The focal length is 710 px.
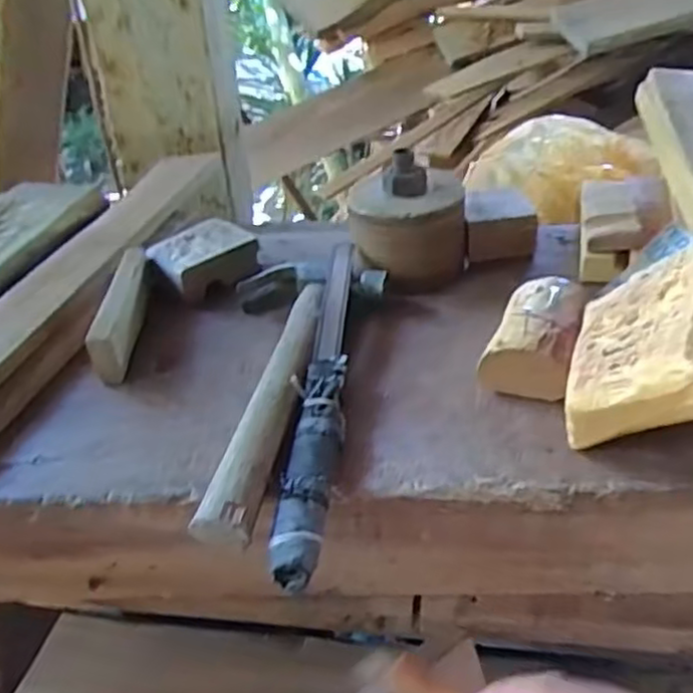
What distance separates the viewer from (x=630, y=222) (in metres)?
0.582

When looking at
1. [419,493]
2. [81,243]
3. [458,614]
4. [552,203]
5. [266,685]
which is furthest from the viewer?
[552,203]

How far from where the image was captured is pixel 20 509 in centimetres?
43.9

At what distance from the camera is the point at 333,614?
0.482 m

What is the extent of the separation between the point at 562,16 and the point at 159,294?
1.937m

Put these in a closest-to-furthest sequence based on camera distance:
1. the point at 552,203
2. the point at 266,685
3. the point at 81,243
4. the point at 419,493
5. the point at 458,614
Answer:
1. the point at 419,493
2. the point at 458,614
3. the point at 266,685
4. the point at 81,243
5. the point at 552,203

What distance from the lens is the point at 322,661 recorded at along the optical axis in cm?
54.4

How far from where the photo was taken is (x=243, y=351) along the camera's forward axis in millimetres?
551

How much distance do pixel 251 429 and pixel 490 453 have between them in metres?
0.149

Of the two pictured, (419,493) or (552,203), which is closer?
(419,493)

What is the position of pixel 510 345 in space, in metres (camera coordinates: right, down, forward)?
(0.106, 0.000, 0.460)

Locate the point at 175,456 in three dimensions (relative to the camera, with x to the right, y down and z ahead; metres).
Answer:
(-0.109, 0.070, 0.453)

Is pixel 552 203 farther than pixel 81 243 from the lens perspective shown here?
Yes

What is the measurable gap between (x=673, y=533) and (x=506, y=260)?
0.932ft

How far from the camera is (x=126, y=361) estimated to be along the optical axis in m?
0.532

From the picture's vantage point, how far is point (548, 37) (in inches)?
82.23

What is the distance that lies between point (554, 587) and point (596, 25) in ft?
6.566

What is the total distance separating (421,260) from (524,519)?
0.246 meters

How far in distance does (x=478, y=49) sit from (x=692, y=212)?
1.806 meters

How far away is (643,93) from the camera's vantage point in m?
0.740

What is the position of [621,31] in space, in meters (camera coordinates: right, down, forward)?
(0.775, -0.888, 2.007)

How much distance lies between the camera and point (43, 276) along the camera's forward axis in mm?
594

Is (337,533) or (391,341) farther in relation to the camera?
(391,341)
